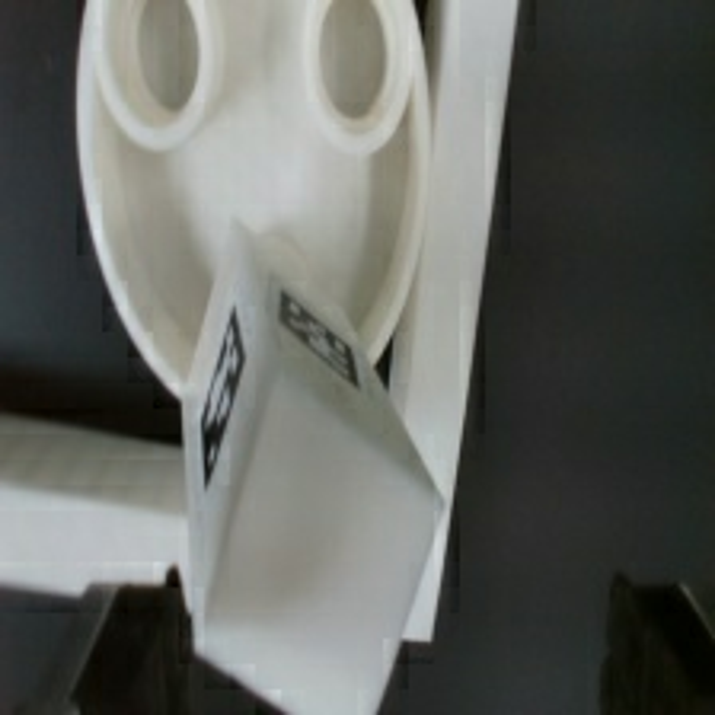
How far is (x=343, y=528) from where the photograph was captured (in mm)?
96

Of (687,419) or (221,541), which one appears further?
(687,419)

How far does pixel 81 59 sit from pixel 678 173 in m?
0.206

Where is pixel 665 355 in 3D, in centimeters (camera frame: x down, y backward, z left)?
(0.1, -20.5, -12.3)

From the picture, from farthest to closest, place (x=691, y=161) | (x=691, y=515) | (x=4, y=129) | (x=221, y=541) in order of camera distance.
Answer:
(x=691, y=515) > (x=691, y=161) > (x=4, y=129) > (x=221, y=541)

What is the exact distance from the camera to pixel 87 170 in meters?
0.146

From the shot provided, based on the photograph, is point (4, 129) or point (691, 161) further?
point (691, 161)

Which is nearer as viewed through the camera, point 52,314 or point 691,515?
point 52,314

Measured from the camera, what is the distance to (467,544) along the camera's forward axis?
0.211 m

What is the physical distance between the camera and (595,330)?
0.656 ft

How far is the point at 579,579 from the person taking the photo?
220 mm

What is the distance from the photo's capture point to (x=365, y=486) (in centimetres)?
9.5

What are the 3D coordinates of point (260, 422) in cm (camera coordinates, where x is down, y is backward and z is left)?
(0.7, -9.1, 1.8)

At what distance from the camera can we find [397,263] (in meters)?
0.164

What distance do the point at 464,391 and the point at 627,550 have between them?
0.106 metres

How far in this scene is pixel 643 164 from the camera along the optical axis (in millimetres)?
191

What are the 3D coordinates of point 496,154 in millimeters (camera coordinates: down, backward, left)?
(-34, -154, -41)

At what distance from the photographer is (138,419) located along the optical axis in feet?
0.611

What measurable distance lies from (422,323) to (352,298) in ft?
0.095

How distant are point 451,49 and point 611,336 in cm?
10.1

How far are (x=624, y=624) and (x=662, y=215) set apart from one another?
0.147 meters

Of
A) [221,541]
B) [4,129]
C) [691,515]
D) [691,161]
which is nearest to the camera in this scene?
[221,541]

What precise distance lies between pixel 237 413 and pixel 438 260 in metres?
0.077
